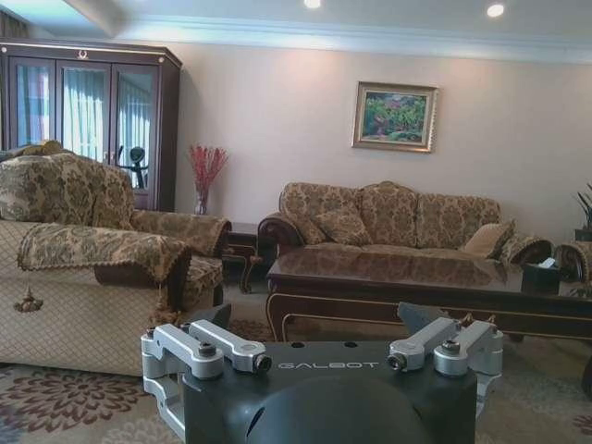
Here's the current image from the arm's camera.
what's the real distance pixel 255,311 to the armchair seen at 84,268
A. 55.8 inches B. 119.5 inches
A. 55.8 inches
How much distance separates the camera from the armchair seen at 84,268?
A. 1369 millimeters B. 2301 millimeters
A. 1369 millimeters
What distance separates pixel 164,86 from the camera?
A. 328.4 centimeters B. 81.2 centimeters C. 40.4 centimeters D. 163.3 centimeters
A. 328.4 centimeters
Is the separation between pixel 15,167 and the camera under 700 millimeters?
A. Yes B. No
B. No
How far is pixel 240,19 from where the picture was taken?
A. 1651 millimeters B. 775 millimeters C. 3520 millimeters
C. 3520 millimeters
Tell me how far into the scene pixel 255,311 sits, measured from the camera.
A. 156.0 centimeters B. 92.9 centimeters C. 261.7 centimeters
C. 261.7 centimeters
